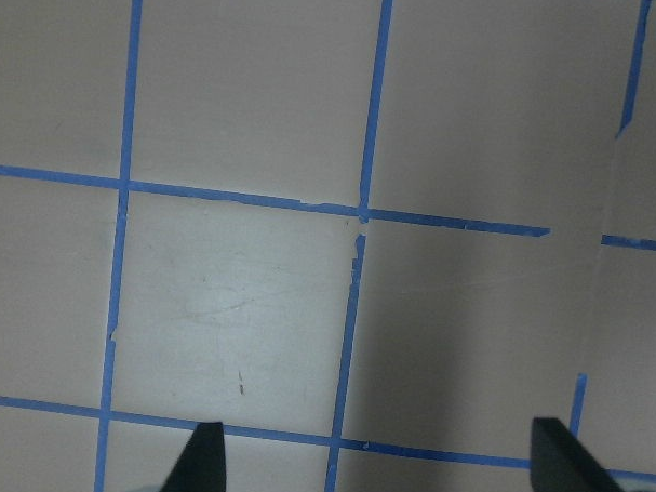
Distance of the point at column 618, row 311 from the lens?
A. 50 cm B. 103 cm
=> A
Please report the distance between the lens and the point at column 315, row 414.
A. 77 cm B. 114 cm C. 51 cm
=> C
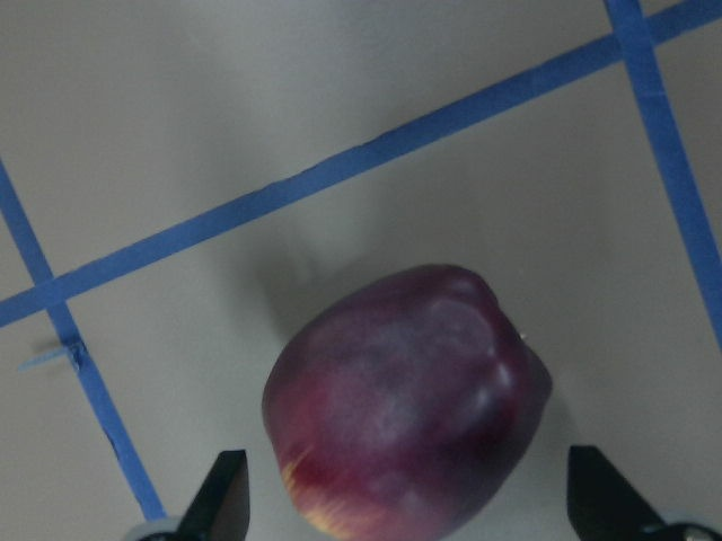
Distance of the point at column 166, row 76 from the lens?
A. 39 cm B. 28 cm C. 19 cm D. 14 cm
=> C
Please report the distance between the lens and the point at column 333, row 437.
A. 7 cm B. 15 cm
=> B
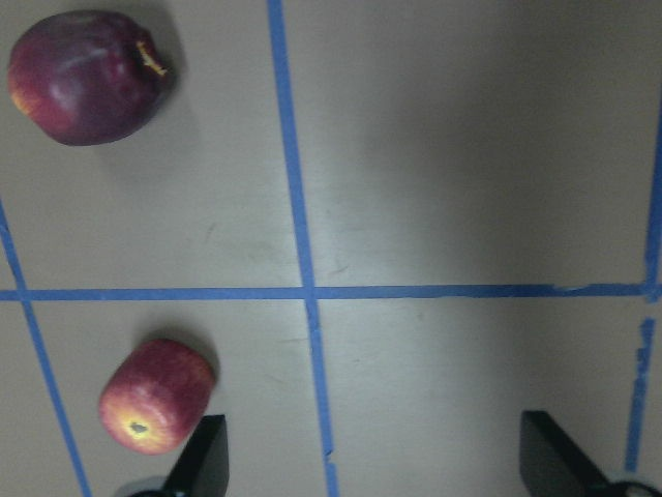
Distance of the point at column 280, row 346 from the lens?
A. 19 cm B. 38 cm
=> B
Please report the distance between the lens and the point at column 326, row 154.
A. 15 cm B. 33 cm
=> B
